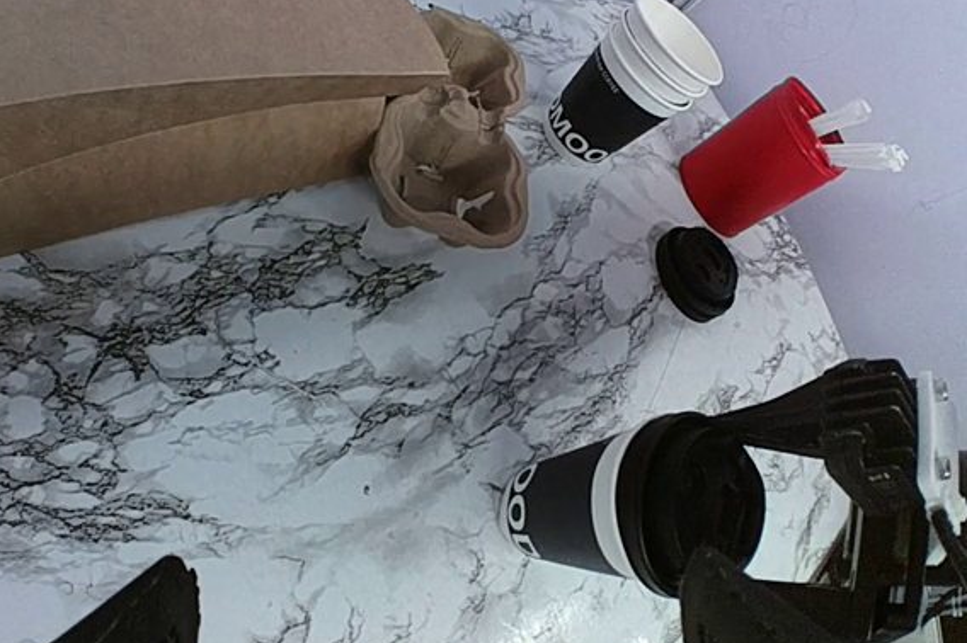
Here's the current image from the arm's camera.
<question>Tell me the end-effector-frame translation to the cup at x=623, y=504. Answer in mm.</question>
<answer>right: 78, down: 84, forward: 101</answer>
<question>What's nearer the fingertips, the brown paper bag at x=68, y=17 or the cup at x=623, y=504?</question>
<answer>cup</answer>
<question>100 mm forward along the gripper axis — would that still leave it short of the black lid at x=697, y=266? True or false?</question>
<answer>True</answer>
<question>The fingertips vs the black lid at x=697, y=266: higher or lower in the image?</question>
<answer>Lower</answer>
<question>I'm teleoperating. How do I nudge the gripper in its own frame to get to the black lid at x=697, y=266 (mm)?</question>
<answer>right: 227, down: 84, forward: 369</answer>
